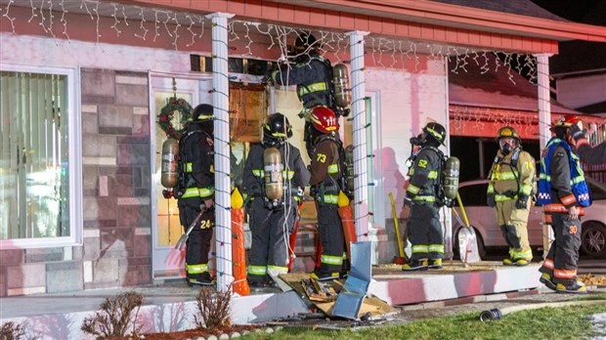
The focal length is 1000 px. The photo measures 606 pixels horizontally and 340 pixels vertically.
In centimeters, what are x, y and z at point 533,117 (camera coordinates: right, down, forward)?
(468, -106, 2033)

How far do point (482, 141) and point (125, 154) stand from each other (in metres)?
15.0

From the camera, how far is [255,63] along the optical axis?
13.5m

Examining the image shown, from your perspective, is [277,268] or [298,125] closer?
[277,268]

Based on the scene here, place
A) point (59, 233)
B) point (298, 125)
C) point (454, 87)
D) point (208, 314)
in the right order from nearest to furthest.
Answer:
point (208, 314)
point (59, 233)
point (298, 125)
point (454, 87)

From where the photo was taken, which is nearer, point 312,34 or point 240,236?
point 240,236

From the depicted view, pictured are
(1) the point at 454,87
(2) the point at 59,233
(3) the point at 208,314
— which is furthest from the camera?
(1) the point at 454,87

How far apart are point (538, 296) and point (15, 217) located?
6.44m

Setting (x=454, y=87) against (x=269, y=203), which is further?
(x=454, y=87)

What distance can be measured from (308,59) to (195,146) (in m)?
1.96

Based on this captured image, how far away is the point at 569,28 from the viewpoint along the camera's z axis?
14.2 m

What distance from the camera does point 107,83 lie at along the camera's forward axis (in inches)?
479

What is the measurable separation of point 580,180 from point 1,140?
684 cm

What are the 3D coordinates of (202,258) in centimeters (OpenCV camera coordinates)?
(-117, 103, 1168)

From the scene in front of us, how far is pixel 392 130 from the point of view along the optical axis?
49.5 ft

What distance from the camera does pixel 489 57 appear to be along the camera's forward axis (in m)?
21.7

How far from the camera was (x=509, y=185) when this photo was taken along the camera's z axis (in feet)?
46.5

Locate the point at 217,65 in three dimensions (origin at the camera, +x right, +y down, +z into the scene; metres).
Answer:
(-0.91, -1.10, 10.62)

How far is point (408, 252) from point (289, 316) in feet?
15.6

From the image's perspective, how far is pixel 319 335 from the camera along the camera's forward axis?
932 centimetres

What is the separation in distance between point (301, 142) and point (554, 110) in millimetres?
9566

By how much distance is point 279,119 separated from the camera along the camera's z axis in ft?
37.7

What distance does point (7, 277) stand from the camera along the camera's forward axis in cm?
1123
